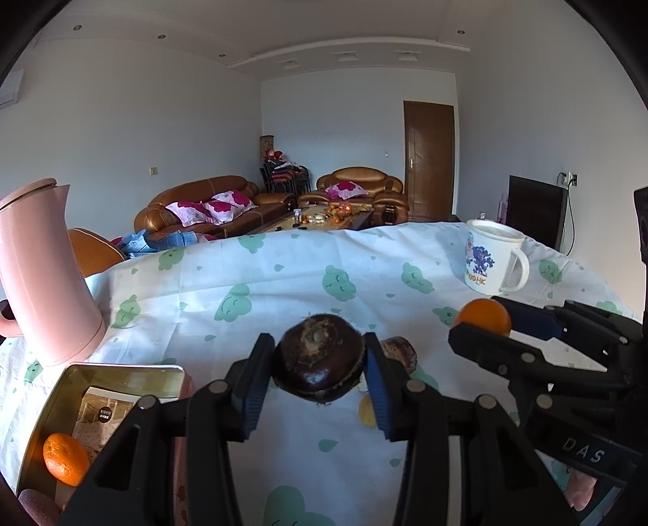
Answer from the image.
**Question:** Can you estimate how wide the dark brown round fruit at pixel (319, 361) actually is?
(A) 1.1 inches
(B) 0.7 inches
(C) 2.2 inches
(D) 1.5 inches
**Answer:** D

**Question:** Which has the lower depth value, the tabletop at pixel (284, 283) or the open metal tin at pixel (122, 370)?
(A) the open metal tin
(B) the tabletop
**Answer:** A

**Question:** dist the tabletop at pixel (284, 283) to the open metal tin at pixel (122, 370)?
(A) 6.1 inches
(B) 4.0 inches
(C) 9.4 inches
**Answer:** C

